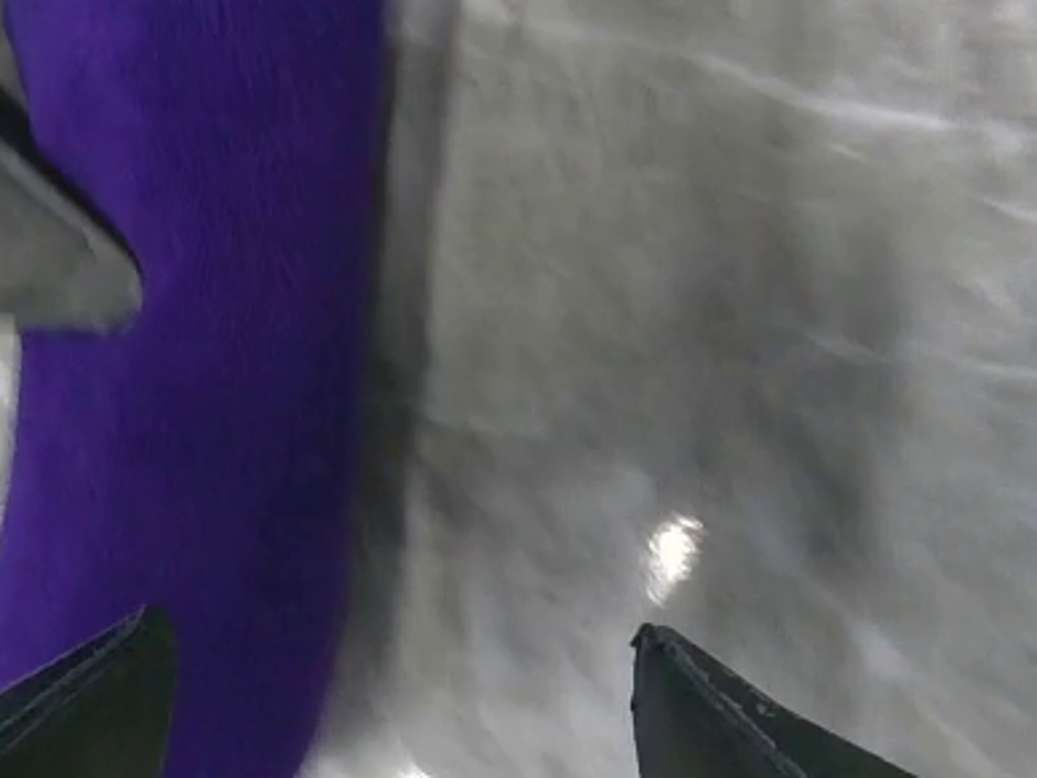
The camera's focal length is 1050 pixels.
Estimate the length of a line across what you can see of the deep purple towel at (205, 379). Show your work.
Physical size ≈ 5.7 cm
Endpoints: (23, 372), (357, 385)
Size in pixels = √((357 − 23)² + (385 − 372)²) = 334 px
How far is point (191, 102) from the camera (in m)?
0.162
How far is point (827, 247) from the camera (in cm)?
17.1
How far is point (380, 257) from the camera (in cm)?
20.2
